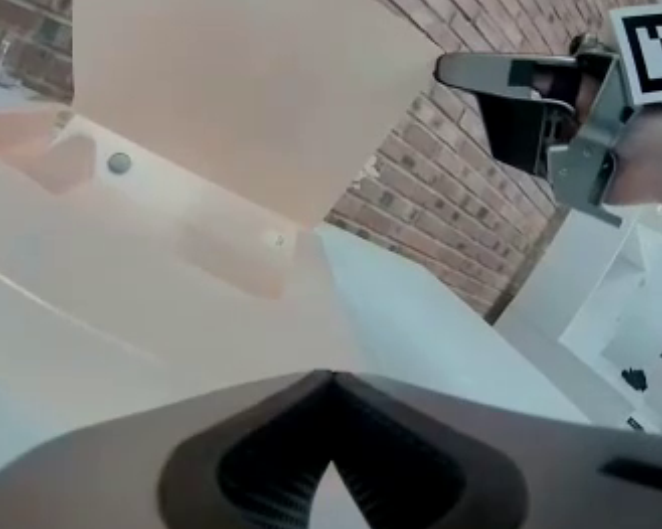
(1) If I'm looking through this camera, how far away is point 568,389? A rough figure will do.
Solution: 34 inches
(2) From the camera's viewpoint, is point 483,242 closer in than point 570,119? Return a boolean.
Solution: false
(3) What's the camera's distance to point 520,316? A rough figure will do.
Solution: 43 inches
